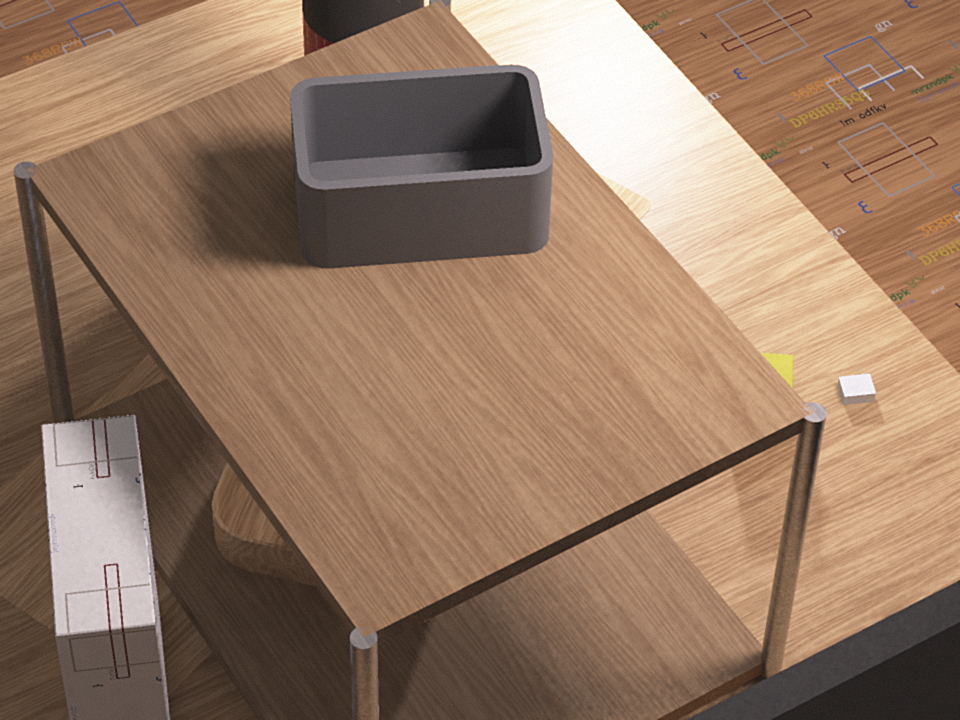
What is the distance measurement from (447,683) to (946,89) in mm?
1547

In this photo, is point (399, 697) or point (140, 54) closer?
point (399, 697)

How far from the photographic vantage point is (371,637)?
4.873 feet

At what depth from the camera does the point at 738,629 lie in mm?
1798

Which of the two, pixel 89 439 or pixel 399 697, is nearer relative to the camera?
pixel 89 439

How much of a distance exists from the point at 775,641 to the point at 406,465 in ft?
1.06

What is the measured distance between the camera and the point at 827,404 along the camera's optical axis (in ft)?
6.37

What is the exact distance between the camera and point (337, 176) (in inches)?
67.19

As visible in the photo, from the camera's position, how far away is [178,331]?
5.333ft

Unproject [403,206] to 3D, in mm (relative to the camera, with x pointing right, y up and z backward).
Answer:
(-45, 91, -1627)

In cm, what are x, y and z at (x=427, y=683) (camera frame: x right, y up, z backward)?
(-3.4, -20.8, -176.6)

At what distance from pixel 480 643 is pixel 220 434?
0.29m

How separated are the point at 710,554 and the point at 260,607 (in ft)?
1.00

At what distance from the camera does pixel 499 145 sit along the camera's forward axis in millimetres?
1723

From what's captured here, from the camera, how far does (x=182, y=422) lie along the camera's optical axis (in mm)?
1904

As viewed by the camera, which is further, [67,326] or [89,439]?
[67,326]

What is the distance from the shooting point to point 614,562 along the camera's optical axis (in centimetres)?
183.2
